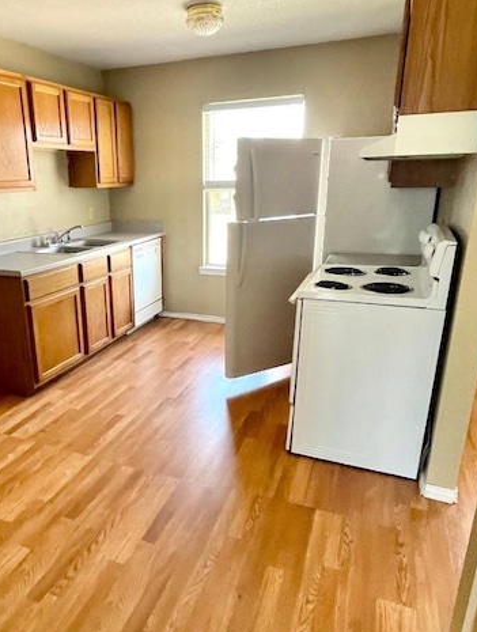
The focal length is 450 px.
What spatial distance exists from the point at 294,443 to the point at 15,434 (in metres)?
1.62

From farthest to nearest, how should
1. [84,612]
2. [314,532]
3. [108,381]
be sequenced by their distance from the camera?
[108,381] → [314,532] → [84,612]

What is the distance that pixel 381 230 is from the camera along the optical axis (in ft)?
10.2

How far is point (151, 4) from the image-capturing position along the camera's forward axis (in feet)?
9.01

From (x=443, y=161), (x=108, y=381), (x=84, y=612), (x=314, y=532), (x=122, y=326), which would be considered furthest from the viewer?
(x=122, y=326)

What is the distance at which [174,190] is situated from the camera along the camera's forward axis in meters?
4.46

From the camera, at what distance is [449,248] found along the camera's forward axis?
2020 millimetres

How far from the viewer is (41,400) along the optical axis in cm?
293

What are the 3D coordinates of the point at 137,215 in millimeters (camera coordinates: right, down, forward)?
(-1078, -1031, 4637)

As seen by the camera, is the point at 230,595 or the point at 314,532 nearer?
the point at 230,595

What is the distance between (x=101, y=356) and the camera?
3.70 meters

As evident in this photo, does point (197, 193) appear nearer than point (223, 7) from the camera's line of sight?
No

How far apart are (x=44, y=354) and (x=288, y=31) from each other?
2.95m

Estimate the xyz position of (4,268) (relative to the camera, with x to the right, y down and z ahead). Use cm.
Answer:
(-153, -31, 275)

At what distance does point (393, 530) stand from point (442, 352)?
838 millimetres

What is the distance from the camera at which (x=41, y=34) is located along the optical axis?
316 centimetres

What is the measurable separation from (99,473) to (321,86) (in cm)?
346

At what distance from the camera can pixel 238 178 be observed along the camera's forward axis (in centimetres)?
293

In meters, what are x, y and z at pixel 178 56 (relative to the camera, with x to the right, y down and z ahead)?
(-0.56, -2.25, 4.02)

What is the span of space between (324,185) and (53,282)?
1.90m

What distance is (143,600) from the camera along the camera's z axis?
155cm

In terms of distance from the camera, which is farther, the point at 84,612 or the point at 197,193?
the point at 197,193

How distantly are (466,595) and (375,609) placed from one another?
489mm
